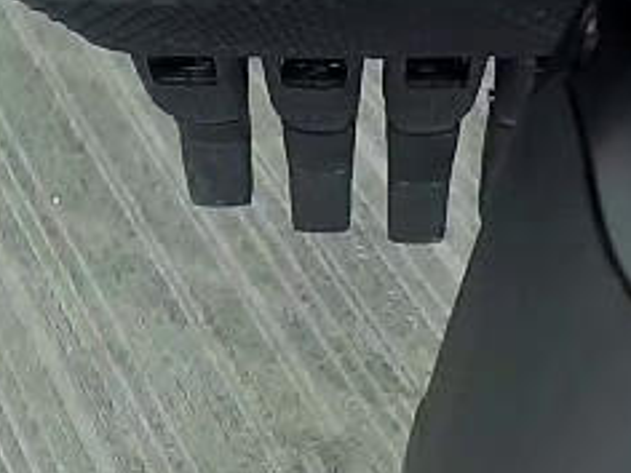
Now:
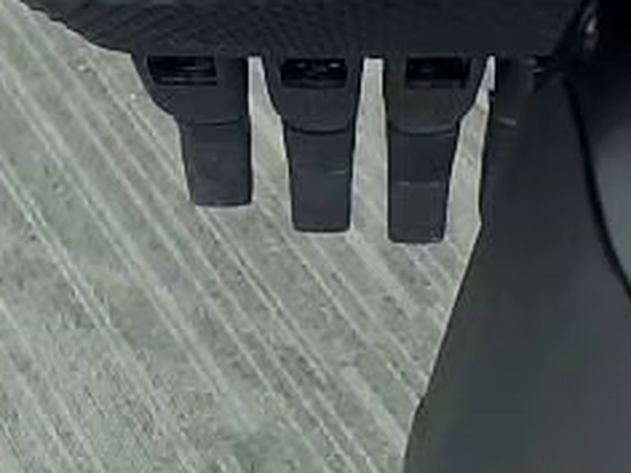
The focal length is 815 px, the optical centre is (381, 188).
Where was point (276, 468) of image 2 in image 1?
[360, 472]
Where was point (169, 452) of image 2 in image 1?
[256, 449]
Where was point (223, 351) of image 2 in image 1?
[310, 353]
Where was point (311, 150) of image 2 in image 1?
on the gripper
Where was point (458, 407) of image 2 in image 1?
on the gripper
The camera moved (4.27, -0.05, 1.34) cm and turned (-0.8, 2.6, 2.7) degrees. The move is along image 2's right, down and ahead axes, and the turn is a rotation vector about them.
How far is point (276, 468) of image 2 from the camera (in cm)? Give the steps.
Same point in image 1: (360, 472)
Lens distortion: small
Without the rotation = (360, 472) rotated by (0.8, -2.6, -2.7) degrees = (336, 461)
Disparity in x = 336 − 276 = 60 px
Pixels from centre = 336 − 381 = -45 px
Depth = (focal length × move right − pixels from centre × move ahead) / disparity = (815 × 4.27 − (-45) × 1.34) / 60 = (3480.05 − (-60.3)) / 60 = 3540.35 / 60 = 59.0 cm
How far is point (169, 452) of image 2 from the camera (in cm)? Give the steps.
Same point in image 1: (256, 449)
Lens distortion: small
Without the rotation = (256, 449) rotated by (0.8, -2.6, -2.7) degrees = (231, 445)
Disparity in x = 231 − 169 = 62 px
Pixels from centre = 231 − 381 = -150 px
Depth = (focal length × move right − pixels from centre × move ahead) / disparity = (815 × 4.27 − (-150) × 1.34) / 62 = (3480.05 − (-201)) / 62 = 3681.05 / 62 = 59.4 cm
